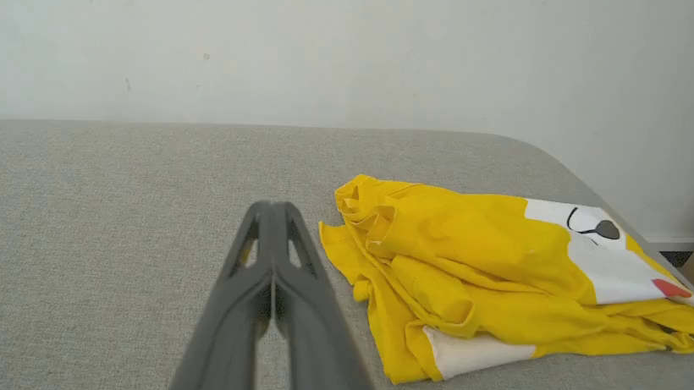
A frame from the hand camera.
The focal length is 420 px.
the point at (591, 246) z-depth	34 cm
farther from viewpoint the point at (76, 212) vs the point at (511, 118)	the point at (511, 118)
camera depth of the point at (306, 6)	55 cm
